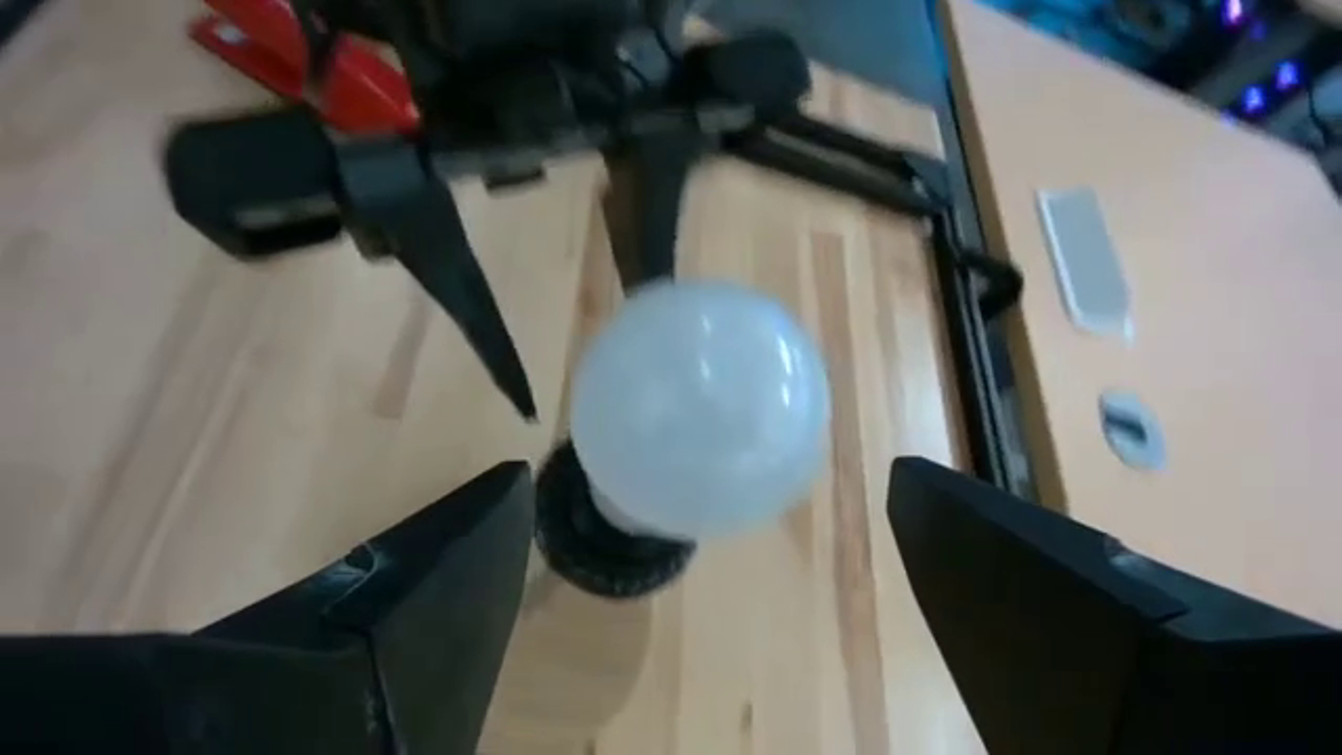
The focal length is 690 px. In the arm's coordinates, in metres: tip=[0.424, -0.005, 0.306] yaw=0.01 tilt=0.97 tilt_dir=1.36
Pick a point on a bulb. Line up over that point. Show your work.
Bulb: at (695, 410)
Going straight down, the gripper lands at: (506, 709)
Offset right in the image ≈ 0.000 m
Offset up in the image ≈ 0.024 m
Image right, in the arm's axes = (cos(yaw), sin(yaw)) = (cos(0.01), sin(0.01)) = (1.000, 0.010)
Image up, in the arm's axes = (-sin(yaw), cos(yaw)) = (-0.010, 1.000)
Move = offset right × image right + offset up × image up = 0.000 × (1.000, 0.010) + 0.024 × (-0.010, 1.000) = (0.000, 0.024) m
Target = tip + move = (0.424, -0.005) + (0.000, 0.024) = (0.424, 0.019) m
Length of the move = √(0.000² + 0.024²) = 0.024 m
Lined up to begin with (within 0.02 m)? 0.024 ≥ 0.02, so no
